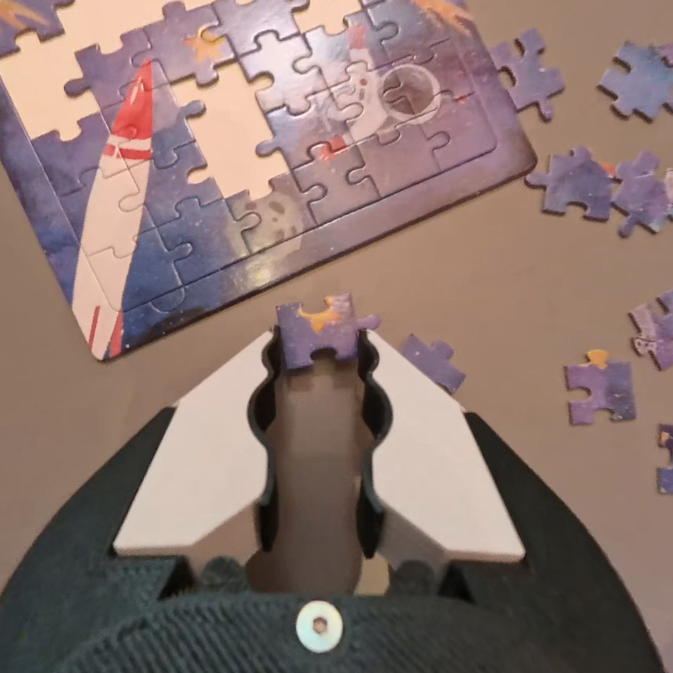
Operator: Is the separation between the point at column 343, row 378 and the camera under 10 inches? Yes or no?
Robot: Yes
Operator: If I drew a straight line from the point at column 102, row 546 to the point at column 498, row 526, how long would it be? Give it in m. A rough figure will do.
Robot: It's about 0.07 meters.
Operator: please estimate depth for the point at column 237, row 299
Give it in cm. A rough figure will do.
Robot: Roughly 16 centimeters.
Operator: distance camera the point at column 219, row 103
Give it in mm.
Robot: The camera is 173 millimeters from the point at column 219, row 103.
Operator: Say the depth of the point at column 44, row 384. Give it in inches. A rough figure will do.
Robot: Close to 6 inches.
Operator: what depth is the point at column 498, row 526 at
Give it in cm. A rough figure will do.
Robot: Depth: 7 centimeters.
